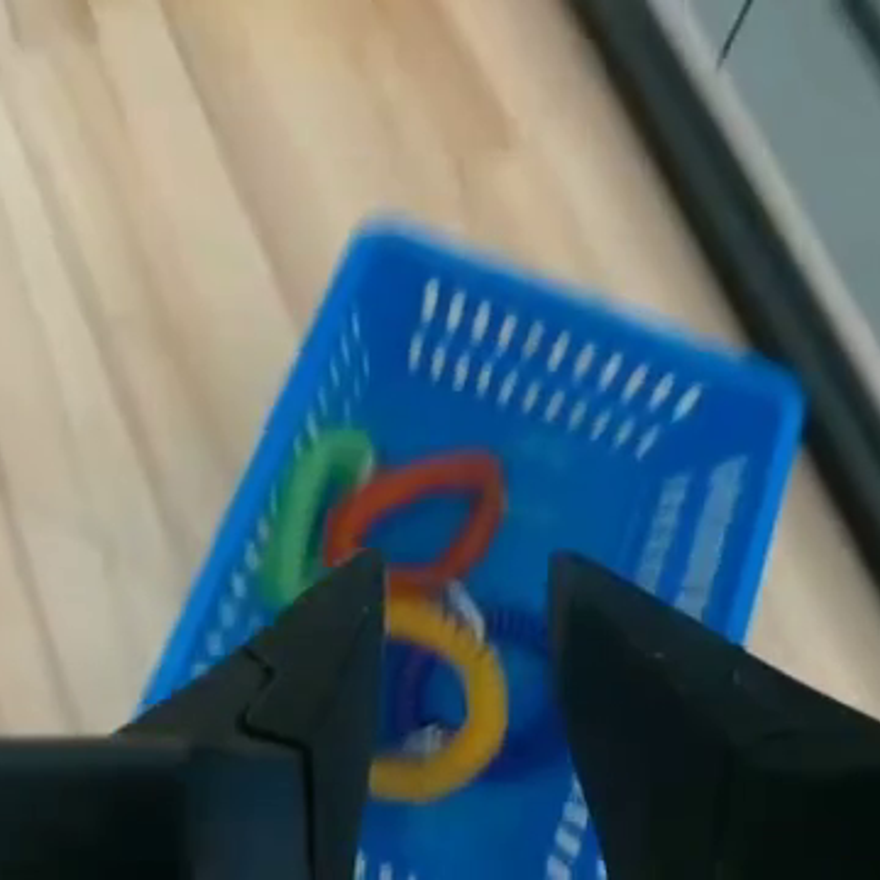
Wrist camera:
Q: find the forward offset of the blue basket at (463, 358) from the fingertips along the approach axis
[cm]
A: 11.9
